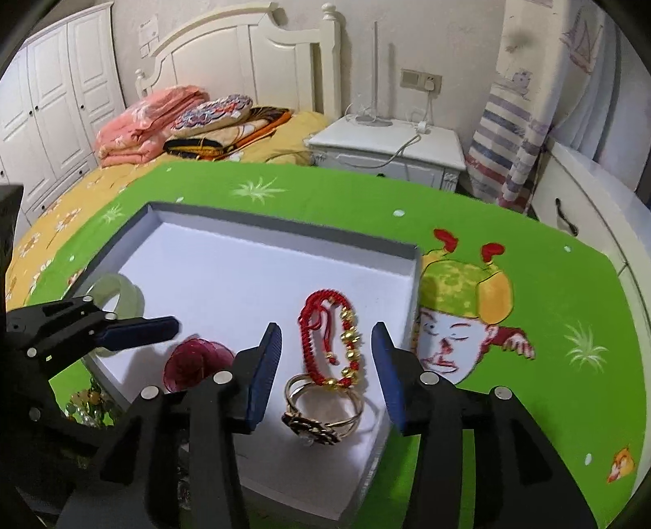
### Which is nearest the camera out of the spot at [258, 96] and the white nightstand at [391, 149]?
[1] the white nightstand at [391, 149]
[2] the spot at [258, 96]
[1] the white nightstand at [391, 149]

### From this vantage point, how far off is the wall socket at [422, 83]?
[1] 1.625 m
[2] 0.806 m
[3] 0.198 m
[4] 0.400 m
[2] 0.806 m

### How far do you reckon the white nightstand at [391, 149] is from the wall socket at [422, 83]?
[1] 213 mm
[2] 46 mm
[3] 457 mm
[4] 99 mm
[3] 457 mm

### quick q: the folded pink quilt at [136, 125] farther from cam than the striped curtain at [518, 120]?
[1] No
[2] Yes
[2] Yes

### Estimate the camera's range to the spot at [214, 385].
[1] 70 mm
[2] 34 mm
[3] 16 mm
[1] 70 mm

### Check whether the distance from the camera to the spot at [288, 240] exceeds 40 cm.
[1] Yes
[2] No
[2] No

